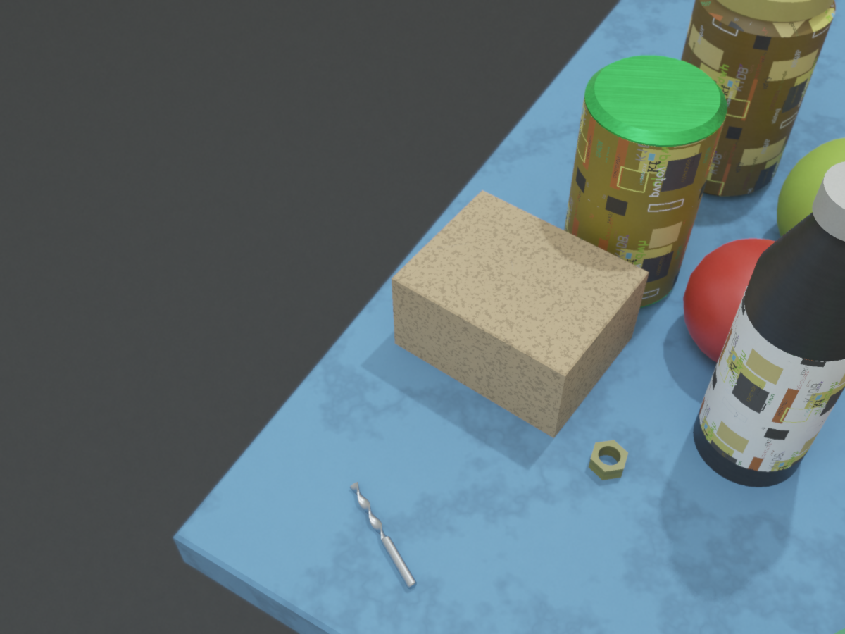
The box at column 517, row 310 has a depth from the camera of 17.5 in.
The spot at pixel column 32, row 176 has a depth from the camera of 67.9 in.
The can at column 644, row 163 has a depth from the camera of 16.9 in.
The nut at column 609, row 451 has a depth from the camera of 17.8 in.
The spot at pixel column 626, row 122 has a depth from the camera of 16.7 in.
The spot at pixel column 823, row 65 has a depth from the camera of 25.7 in.
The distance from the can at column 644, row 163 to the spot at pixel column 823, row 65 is 11.9 in.
